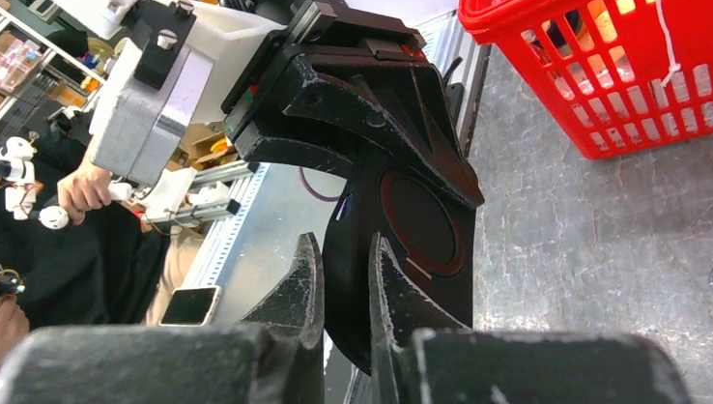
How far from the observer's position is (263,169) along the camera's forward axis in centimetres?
92.7

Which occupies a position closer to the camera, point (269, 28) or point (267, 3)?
point (269, 28)

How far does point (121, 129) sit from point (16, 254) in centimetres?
107.0

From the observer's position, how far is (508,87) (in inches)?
23.19

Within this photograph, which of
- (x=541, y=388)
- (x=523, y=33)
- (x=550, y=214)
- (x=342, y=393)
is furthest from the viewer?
(x=550, y=214)

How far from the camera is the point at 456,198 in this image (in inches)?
8.27

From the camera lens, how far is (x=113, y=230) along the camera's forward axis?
1065 millimetres

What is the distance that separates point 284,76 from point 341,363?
121 mm

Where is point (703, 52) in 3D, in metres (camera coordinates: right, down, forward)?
(0.257, -0.111, 0.304)

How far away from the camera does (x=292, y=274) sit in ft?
0.337

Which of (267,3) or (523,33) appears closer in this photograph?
(267,3)

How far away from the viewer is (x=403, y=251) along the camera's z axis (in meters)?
0.167

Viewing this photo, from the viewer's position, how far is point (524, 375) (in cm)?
3.2

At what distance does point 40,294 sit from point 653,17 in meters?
1.173

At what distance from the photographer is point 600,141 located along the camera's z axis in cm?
41.4

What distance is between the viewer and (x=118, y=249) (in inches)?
41.65

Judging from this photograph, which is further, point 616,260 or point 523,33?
point 616,260

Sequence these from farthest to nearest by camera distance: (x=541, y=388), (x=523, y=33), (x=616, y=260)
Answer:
(x=616, y=260) → (x=523, y=33) → (x=541, y=388)

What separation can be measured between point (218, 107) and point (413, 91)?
94mm

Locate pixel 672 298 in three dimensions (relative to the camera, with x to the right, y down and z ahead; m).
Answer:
(0.263, 0.080, 0.343)

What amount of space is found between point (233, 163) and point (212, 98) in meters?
0.834

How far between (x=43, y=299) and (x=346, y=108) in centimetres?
106.9

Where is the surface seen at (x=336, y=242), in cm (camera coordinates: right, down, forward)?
(-0.7, 1.4, 14.6)
